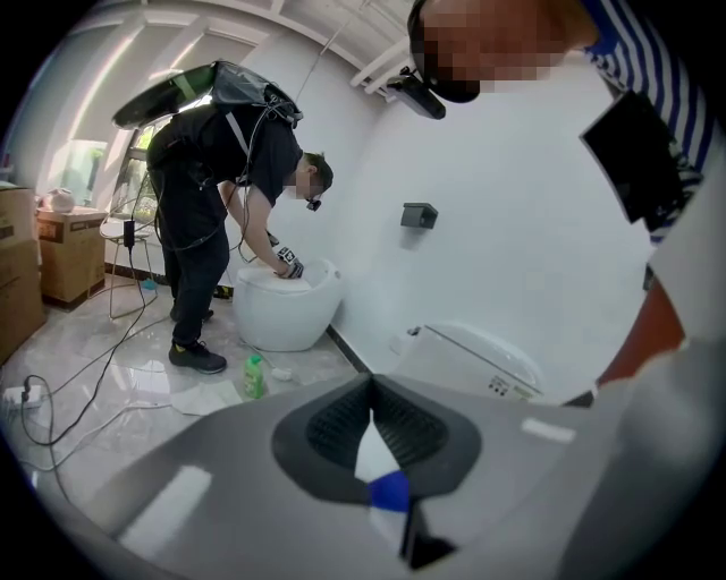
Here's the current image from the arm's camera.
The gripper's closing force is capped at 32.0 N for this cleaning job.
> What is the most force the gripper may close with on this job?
32.0 N
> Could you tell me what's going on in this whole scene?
A person in dark clothes with gear on their back is bending over a white toilet, with gloved hands on it. Another person in a blue and white striped top is close to the camera on the right. The room has white walls, a shiny tiled floor with cables across it, and some boxes near the windows.
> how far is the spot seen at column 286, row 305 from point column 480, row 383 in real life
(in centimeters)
around 92 cm
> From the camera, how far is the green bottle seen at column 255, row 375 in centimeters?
around 59 cm
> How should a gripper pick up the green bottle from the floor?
Gently around its body, keeping it upright.
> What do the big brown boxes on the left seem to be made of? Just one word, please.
Cardboard
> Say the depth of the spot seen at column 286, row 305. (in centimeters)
around 90 cm
